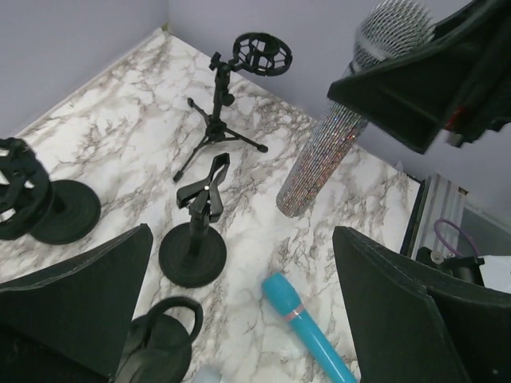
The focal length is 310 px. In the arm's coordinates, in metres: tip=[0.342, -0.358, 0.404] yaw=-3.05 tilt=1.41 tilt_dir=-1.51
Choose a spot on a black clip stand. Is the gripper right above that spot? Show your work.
Black clip stand: at (59, 211)
Spot straight below the gripper: (193, 333)
Offset right in the image ≈ -0.224 m
Offset up in the image ≈ 0.162 m
Image right, in the arm's axes = (cos(yaw), sin(yaw)) = (cos(-3.05), sin(-3.05)) = (-0.996, -0.091)
Image up, in the arm's axes = (-sin(yaw), cos(yaw)) = (0.091, -0.996)
Move = offset right × image right + offset up × image up = -0.224 × (-0.996, -0.091) + 0.162 × (0.091, -0.996) = (0.238, -0.141) m
Goal = tip + move = (0.342, -0.358) + (0.238, -0.141) = (0.580, -0.499) m
Length of the move = √(0.238² + (-0.141)²) = 0.277 m
Lined up (within 0.02 m)? 0.277 ≥ 0.02, so no
